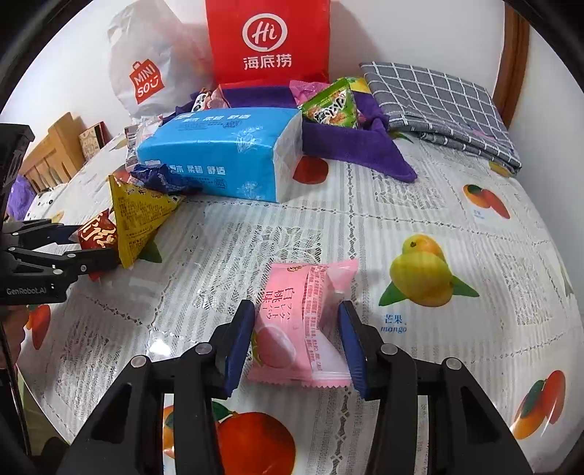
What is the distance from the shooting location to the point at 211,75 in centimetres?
36.0

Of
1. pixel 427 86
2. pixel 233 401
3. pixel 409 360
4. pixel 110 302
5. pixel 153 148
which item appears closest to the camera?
pixel 409 360

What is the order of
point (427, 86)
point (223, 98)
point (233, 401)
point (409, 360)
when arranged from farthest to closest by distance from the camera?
point (427, 86), point (223, 98), point (233, 401), point (409, 360)

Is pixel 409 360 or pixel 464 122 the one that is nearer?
pixel 409 360

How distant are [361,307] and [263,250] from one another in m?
0.077

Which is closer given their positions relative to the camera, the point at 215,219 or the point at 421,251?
the point at 421,251

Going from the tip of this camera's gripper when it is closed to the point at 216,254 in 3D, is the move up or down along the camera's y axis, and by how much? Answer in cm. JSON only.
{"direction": "up", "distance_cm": 3.3}

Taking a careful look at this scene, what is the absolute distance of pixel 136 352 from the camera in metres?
0.108

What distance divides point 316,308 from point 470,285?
131 millimetres

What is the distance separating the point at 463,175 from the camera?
22.8cm

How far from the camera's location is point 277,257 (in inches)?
6.08

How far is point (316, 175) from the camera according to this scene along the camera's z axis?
213 millimetres

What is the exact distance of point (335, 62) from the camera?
1.230 ft

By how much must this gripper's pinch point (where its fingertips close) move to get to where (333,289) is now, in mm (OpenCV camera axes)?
(18, -15, -16)

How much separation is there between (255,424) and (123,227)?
0.524 ft

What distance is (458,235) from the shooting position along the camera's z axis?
165mm

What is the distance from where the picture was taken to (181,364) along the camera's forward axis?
63 millimetres

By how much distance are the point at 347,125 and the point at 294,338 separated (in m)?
0.229

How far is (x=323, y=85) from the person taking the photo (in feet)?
0.840

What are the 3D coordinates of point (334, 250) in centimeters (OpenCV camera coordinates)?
(2.7, 0.1, 15.8)

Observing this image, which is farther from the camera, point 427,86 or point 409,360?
point 427,86

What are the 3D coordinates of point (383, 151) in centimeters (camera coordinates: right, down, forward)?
(9.0, -10.1, 20.5)

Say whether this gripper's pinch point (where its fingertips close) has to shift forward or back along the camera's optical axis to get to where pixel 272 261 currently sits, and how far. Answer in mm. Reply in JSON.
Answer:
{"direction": "forward", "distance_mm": 23}

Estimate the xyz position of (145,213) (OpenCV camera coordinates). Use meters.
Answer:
(-0.121, -0.028, 0.149)

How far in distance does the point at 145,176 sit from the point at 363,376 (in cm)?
20.3

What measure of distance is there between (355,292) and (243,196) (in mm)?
123

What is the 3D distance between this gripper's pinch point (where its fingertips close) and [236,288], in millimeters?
42
